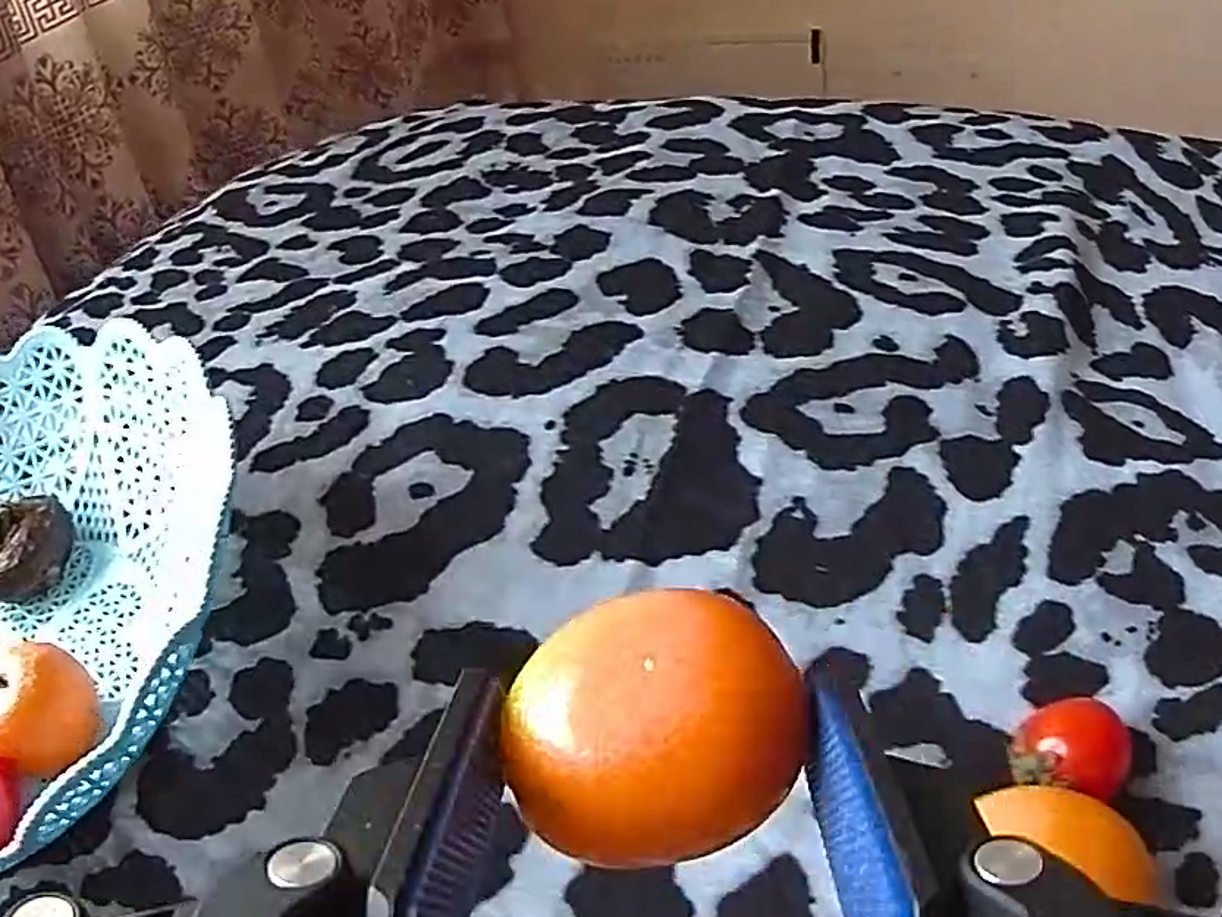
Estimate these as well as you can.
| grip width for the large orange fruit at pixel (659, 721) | 39 millimeters |
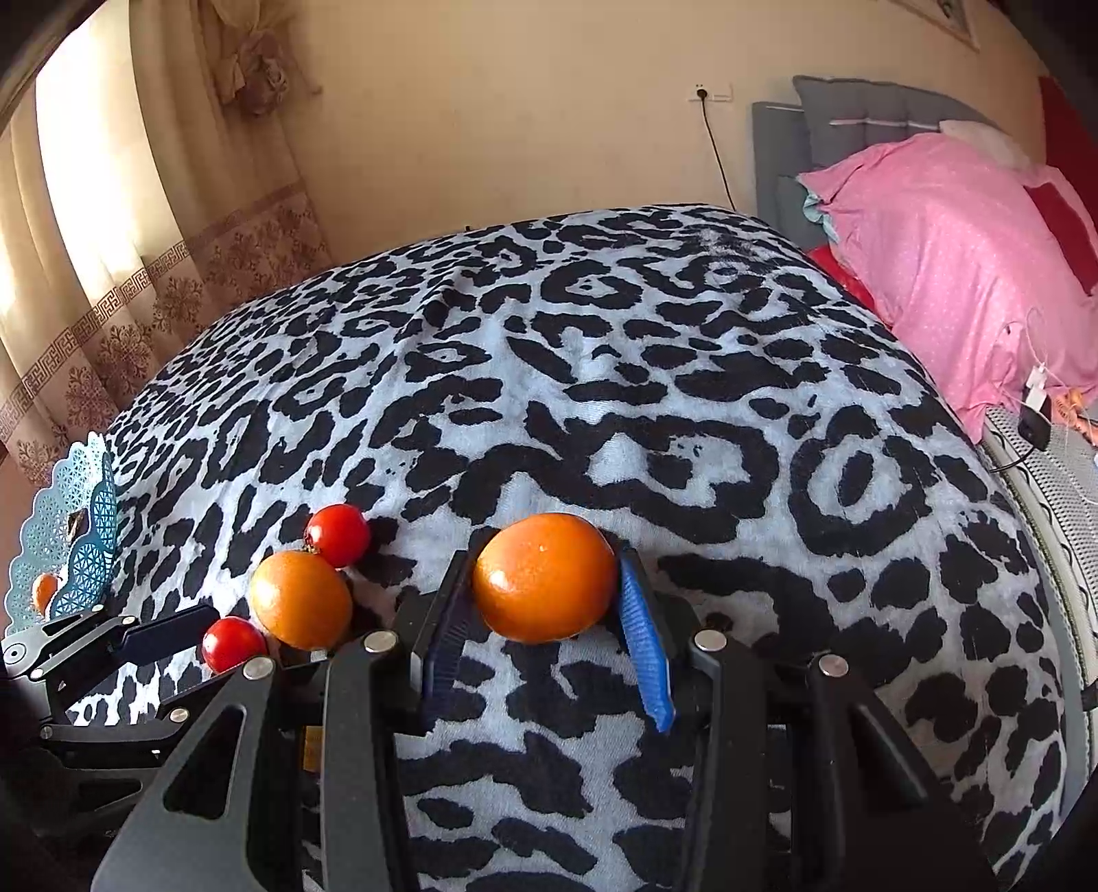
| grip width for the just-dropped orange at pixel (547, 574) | 39 millimeters |
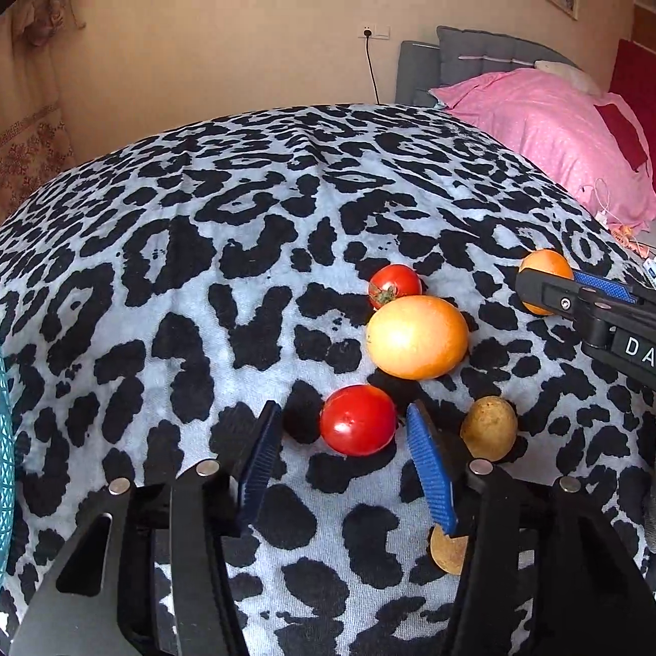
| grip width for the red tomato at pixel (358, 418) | 28 millimeters |
